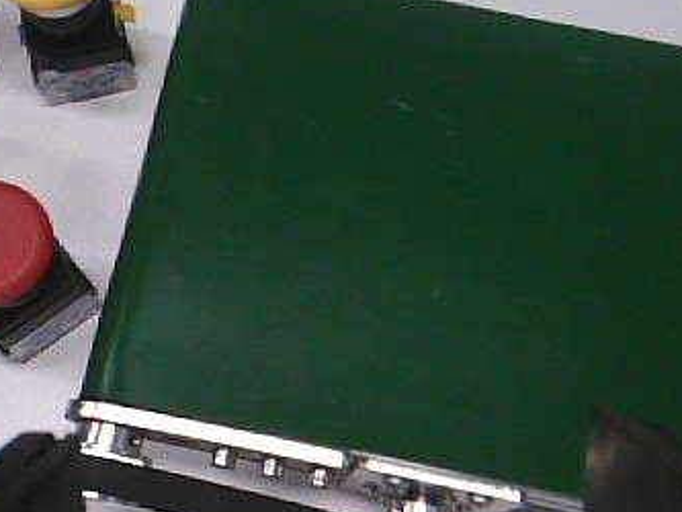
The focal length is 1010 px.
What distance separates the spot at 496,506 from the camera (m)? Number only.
0.296

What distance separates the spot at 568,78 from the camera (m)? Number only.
0.327

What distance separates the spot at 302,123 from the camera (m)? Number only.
0.317

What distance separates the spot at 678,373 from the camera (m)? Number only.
0.299

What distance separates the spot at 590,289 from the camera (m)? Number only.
0.305

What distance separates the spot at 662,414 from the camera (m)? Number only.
0.295

